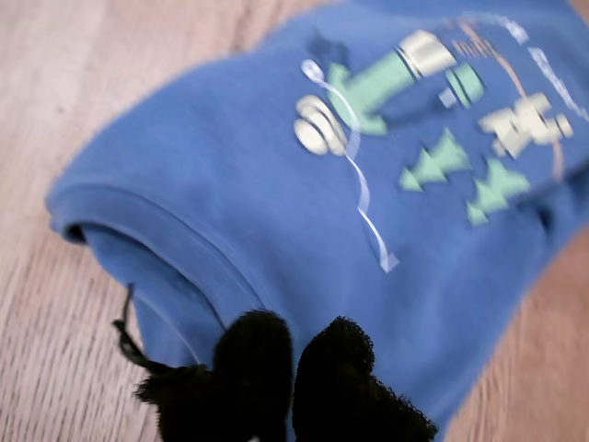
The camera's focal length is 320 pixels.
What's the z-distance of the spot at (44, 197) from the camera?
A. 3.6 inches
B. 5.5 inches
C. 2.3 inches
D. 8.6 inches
B. 5.5 inches

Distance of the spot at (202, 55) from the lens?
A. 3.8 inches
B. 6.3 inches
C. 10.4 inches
B. 6.3 inches

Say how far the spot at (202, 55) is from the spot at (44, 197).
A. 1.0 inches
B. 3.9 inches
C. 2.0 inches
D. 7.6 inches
B. 3.9 inches

